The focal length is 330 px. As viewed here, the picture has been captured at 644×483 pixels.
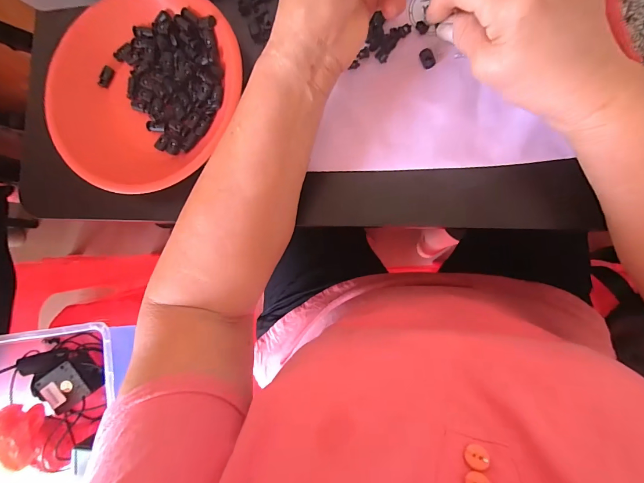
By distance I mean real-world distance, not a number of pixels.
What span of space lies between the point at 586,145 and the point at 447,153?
0.10 meters

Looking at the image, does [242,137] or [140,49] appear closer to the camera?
[242,137]

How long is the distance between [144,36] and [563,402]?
0.46m

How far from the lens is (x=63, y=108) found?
325 mm

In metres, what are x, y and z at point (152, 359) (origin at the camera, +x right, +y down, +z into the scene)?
(-0.120, 0.084, 0.238)

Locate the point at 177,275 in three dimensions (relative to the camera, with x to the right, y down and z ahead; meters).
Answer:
(-0.113, 0.026, 0.261)

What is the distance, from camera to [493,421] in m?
0.18

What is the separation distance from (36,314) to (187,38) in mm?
791

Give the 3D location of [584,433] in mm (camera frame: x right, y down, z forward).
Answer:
(136, 100, 170)

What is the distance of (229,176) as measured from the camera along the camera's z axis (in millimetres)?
242

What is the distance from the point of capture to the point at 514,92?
0.21m

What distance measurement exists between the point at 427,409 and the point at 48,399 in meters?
0.70

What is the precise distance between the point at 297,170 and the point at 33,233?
4.786 ft

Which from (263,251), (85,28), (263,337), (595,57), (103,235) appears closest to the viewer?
(595,57)

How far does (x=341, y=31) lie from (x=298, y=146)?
0.08 m

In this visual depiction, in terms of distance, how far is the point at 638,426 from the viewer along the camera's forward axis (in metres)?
0.17

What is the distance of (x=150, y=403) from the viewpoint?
8.08 inches

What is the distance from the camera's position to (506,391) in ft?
0.65

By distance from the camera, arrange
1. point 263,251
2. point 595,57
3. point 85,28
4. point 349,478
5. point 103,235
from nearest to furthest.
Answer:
point 349,478, point 595,57, point 263,251, point 85,28, point 103,235

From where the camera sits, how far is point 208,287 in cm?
25.8

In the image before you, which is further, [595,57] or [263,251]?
[263,251]

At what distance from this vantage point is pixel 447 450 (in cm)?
17.7

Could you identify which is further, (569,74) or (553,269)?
(553,269)
